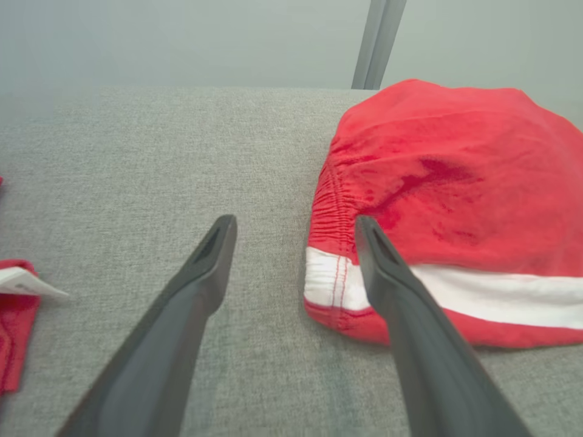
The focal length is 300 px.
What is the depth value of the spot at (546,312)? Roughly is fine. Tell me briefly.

14 cm.

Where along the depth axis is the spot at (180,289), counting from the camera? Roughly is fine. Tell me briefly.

About 7 cm from the camera.

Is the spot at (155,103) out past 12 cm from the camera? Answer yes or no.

Yes

